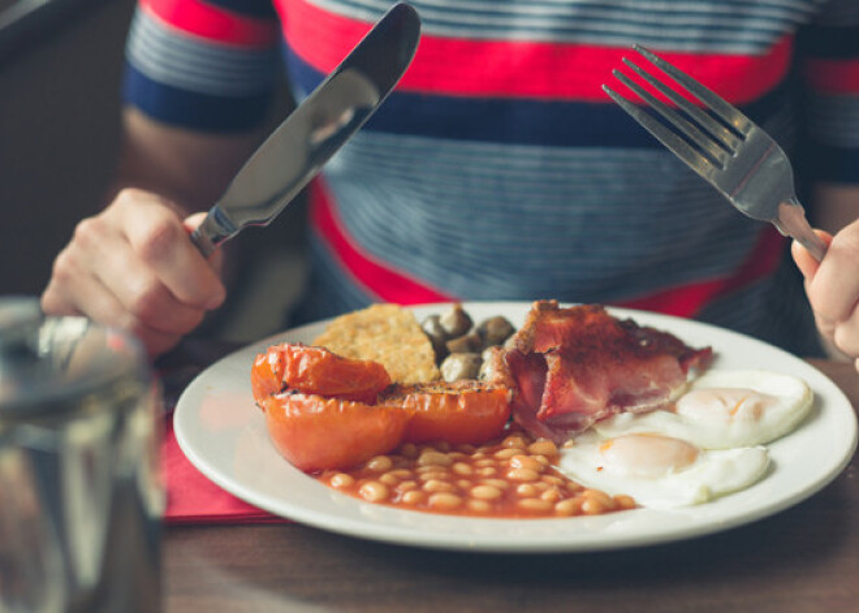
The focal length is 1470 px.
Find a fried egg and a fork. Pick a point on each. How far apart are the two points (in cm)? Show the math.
Fried egg: at (724, 411), depth ≈ 55.3 cm
Fork: at (720, 149), depth ≈ 58.1 cm
Gap in the image plane ≈ 10.2 cm
Depth gap = 58.1 − 55.3 = 2.8 cm
Straight-line distance = √(gap in the image plane² + depth gap²) = √(10.2² + 2.8²) = 10.6 cm
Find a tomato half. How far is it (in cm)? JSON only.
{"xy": [331, 430], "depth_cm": 52.0}
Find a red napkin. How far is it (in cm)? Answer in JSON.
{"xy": [199, 492], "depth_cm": 52.4}
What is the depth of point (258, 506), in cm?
49.4
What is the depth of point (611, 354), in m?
0.596
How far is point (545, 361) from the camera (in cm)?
58.8
